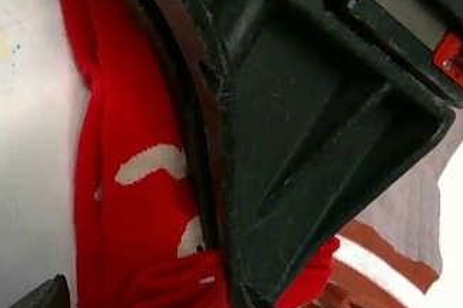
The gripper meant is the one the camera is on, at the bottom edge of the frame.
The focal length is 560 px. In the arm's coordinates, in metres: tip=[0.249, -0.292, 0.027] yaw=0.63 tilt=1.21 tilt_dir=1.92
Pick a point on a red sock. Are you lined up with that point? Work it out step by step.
Red sock: pixel (152, 288)
Spot straight below the gripper: (129, 296)
Gap right in the picture ≈ 0.006 m
Gap up in the picture ≈ 0.002 m
Picture right, in the arm's axes = (cos(yaw), sin(yaw)) = (cos(0.63), sin(0.63)) = (0.808, 0.589)
Picture up, in the arm's axes = (-sin(yaw), cos(yaw)) = (-0.589, 0.808)
Move = gap right × picture right + gap up × picture up = 0.006 × (0.808, 0.589) + 0.002 × (-0.589, 0.808) = (0.004, 0.005) m
Target = tip + move = (0.249, -0.292) + (0.004, 0.005) = (0.253, -0.287) m
Distance to move = √(0.004² + 0.005²) = 0.006 m
Lined up (within 0.02 m)? 0.006 < 0.02, so yes
